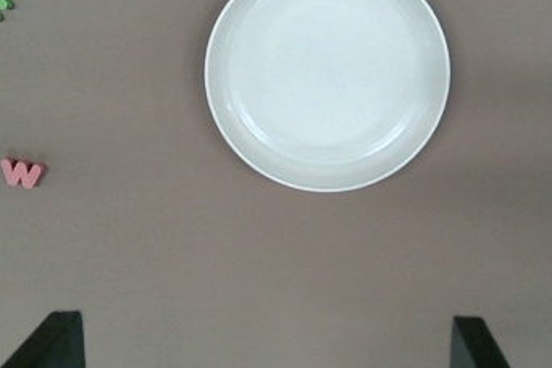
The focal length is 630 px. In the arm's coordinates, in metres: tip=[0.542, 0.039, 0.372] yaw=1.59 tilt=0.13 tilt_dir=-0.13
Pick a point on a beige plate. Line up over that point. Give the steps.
Beige plate: pixel (330, 73)
Where the gripper would land: (304, 66)
Offset right in the image ≈ 0.022 m
Offset up in the image ≈ -0.006 m
Image right, in the arm's axes = (cos(yaw), sin(yaw)) = (cos(1.59), sin(1.59)) = (-0.019, 1.000)
Image up, in the arm's axes = (-sin(yaw), cos(yaw)) = (-1.000, -0.019)
Move = offset right × image right + offset up × image up = 0.022 × (-0.019, 1.000) + (-0.006) × (-1.000, -0.019) = (0.006, 0.022) m
Goal = tip + move = (0.542, 0.039) + (0.006, 0.022) = (0.548, 0.061) m
Length of the move = √(0.006² + 0.022²) = 0.023 m
Lined up before the move (within 0.02 m)? 0.023 ≥ 0.02, so no
